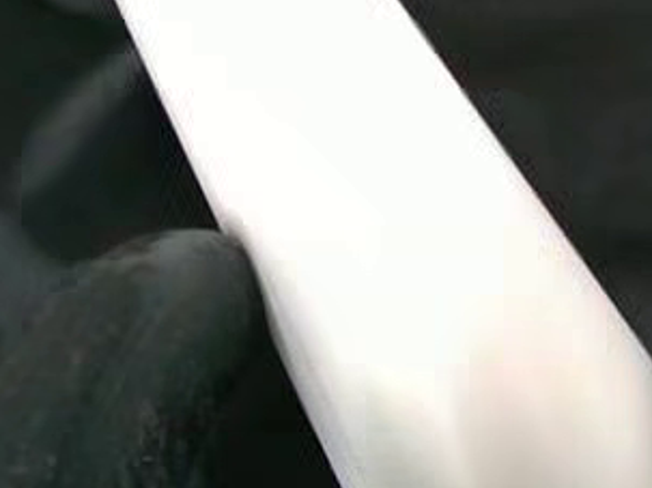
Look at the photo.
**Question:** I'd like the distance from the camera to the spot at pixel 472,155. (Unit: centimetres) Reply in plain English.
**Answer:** From the viewpoint of this photo, the spot at pixel 472,155 is 10.2 cm away.

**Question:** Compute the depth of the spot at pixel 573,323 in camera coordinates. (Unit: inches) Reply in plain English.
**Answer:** From the viewpoint of this photo, the spot at pixel 573,323 is 3.6 in away.

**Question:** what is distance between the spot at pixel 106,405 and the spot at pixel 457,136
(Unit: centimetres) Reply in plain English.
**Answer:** The real-world distance between the spot at pixel 106,405 and the spot at pixel 457,136 is approximately 5.4 cm.

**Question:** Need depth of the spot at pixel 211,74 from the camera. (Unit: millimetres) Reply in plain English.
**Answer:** Along the camera's viewing axis, the spot at pixel 211,74 is 110 mm out.

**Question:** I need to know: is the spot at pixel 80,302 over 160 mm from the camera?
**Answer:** No

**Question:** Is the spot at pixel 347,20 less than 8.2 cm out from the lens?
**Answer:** No

